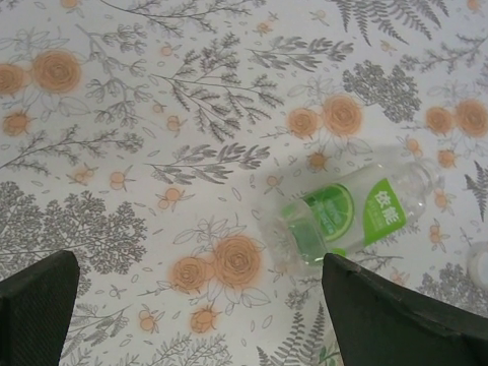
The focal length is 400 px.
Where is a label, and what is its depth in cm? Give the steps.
Position in the image: (385, 217)
Endpoints: (368, 194), (388, 234)
Size in the image = √((388 − 368)² + (234 − 194)²) = 45 px
Actual size ≈ 3.6 cm
Distance = focal length × actual size ÷ size in the image = 400 × 3.6 ÷ 45 = 32.0 cm
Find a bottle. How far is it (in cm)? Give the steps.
Position in the image: (351, 214)
Endpoints: (340, 179), (369, 244)
Size in the image = √((369 − 340)² + (244 − 179)²) = 71 px
Actual size ≈ 5.5 cm
Distance = focal length × actual size ÷ size in the image = 400 × 5.5 ÷ 71 = 31.0 cm
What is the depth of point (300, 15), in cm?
38.4
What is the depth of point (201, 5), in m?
0.366
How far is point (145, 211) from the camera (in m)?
0.331
